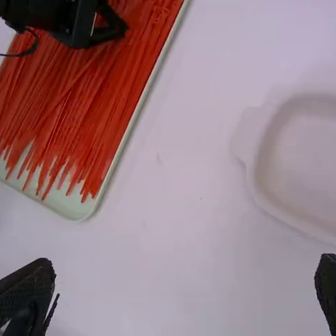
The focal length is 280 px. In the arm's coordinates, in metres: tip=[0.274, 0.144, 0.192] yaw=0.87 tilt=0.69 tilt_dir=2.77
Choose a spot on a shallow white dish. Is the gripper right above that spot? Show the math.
Shallow white dish: at (330, 168)
Where the gripper would land: (239, 238)
Gap right in the image ≈ 0.101 m
Gap up in the image ≈ 0.074 m
Image right, in the arm's axes = (cos(yaw), sin(yaw)) = (cos(0.87), sin(0.87)) = (0.645, 0.764)
Image up, in the arm's axes = (-sin(yaw), cos(yaw)) = (-0.764, 0.645)
Move = gap right * image right + gap up * image up = 0.101 * (0.645, 0.764) + 0.074 * (-0.764, 0.645) = (0.009, 0.125) m
Goal = tip + move = (0.274, 0.144) + (0.009, 0.125) = (0.283, 0.269) m
Length of the move = sqrt(0.009^2 + 0.125^2) = 0.125 m
Lined up (within 0.02 m)? 0.125 >= 0.02, so no
